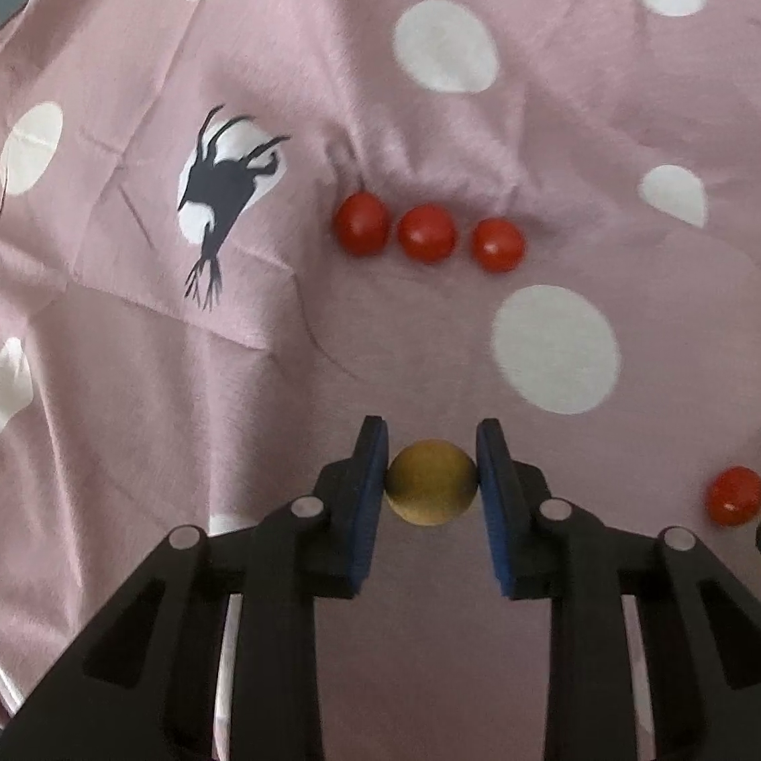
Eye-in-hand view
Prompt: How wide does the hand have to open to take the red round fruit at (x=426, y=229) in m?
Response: To fit around the red round fruit at (x=426, y=229), the fingers should spread 0.027m.

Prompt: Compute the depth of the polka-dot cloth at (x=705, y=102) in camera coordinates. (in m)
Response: The camera sees the polka-dot cloth at (x=705, y=102) at a depth of 0.204m.

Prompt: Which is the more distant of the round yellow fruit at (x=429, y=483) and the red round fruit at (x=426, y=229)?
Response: When the round yellow fruit at (x=429, y=483) and the red round fruit at (x=426, y=229) are compared by camera distance, the farther is the red round fruit.

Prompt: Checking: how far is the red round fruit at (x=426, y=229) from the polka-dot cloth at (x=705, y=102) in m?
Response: In the real scene, the red round fruit at (x=426, y=229) and the polka-dot cloth at (x=705, y=102) are separated by 0.216m, point to point.

